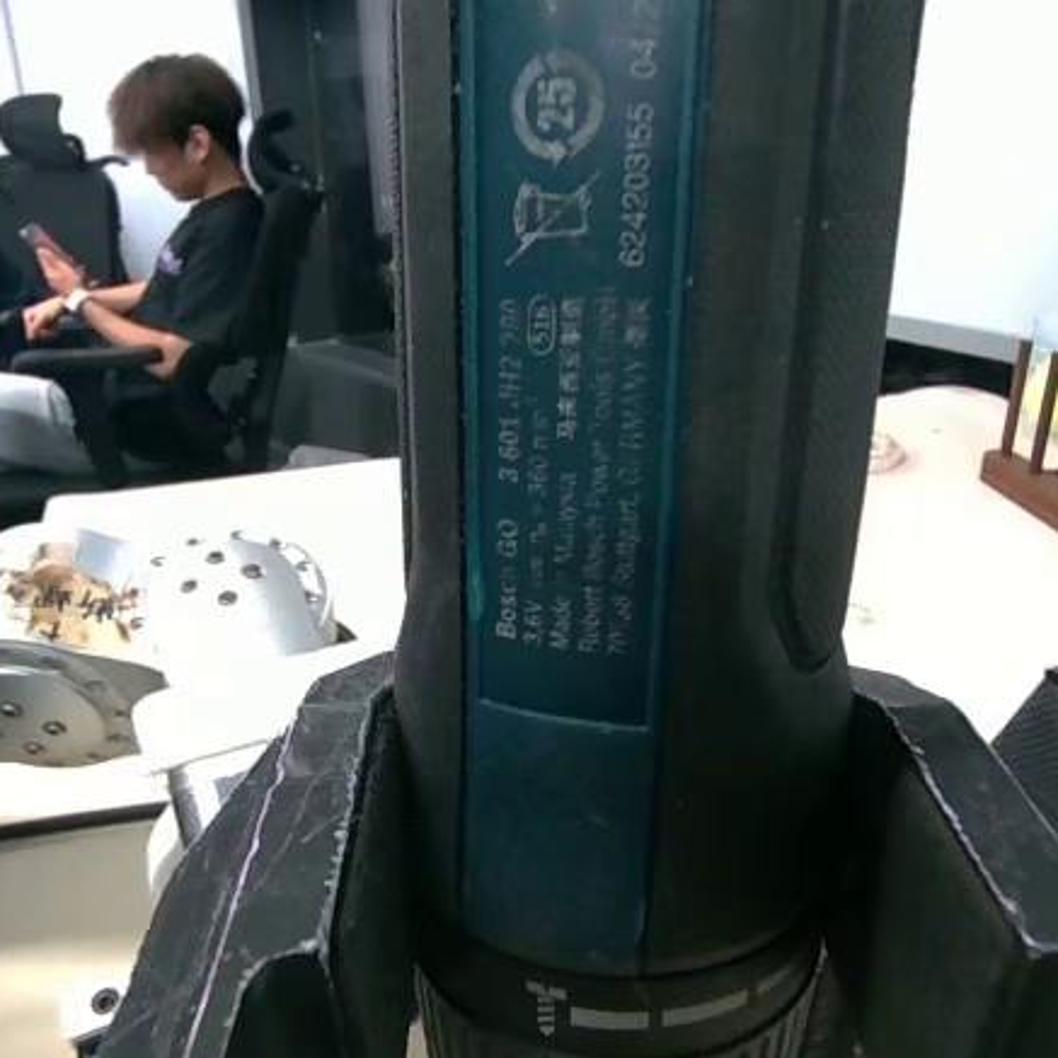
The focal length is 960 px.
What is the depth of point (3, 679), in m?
0.242
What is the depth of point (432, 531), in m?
0.066
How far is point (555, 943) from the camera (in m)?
0.072
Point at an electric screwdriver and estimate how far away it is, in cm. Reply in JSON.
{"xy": [647, 228], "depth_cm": 5.8}
